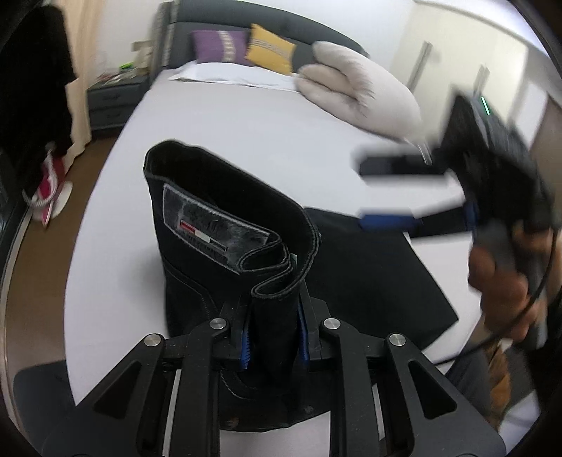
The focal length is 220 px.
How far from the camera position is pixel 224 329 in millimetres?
74

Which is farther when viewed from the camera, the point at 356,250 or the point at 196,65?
the point at 196,65

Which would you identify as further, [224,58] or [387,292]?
[224,58]

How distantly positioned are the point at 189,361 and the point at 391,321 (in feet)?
0.918

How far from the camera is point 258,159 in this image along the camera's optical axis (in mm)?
473

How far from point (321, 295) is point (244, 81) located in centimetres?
120.2

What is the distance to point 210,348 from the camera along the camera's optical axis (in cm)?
6.4

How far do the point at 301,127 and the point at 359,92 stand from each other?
38.4 cm

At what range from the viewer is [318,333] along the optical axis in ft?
0.249

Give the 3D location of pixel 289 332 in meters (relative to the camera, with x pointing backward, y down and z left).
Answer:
(-0.086, 0.044, -0.005)

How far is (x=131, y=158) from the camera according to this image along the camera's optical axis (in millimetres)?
389

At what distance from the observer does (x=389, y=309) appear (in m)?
0.262

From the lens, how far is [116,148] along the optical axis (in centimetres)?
39.9

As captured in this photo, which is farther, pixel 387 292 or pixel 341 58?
pixel 341 58

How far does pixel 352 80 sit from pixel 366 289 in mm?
947

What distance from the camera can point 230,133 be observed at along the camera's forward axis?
0.539 metres

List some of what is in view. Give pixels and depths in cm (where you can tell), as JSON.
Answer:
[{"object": "bed", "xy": [246, 130], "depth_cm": 57.5}, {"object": "brown wooden floor", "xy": [39, 267]}]

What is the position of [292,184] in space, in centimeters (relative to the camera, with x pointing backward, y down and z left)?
(-43.4, -9.0, -3.1)
